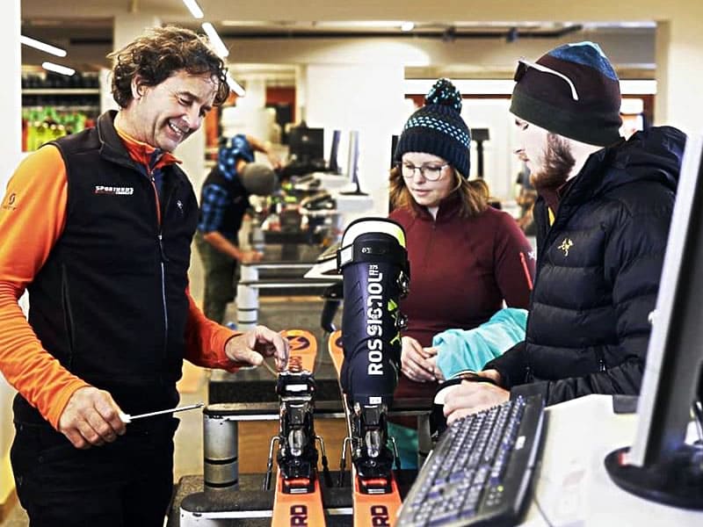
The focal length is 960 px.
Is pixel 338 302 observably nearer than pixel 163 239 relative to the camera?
No

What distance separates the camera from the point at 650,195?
57.7 inches

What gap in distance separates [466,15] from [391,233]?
21.7 ft

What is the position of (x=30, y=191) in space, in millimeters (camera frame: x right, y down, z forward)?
(-579, -131, 1731)

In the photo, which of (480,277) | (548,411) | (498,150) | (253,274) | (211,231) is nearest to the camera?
(548,411)

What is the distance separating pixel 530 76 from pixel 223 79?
651mm

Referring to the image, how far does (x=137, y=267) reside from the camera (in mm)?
1852

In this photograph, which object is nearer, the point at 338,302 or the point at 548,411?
the point at 548,411

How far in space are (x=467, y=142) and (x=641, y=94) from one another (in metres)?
0.55

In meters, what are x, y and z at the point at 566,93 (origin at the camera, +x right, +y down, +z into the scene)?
(0.36, -0.29, 1.61)

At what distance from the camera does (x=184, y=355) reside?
6.79ft

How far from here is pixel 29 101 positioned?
29.0ft

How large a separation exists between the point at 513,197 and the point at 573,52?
401 inches

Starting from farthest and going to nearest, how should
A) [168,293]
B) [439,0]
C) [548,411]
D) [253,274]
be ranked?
[439,0], [253,274], [168,293], [548,411]

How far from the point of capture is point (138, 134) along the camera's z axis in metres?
1.89

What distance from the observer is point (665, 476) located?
937mm

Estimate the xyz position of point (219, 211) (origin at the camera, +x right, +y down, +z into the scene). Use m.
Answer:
(-0.89, -0.35, 6.45)

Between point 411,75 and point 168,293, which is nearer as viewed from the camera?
point 168,293

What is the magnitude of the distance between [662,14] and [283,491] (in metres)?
7.49

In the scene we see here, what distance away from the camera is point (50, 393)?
5.38 feet

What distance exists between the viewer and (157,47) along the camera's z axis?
1855 millimetres

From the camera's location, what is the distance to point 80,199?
1784 mm

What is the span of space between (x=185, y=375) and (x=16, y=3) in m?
3.73
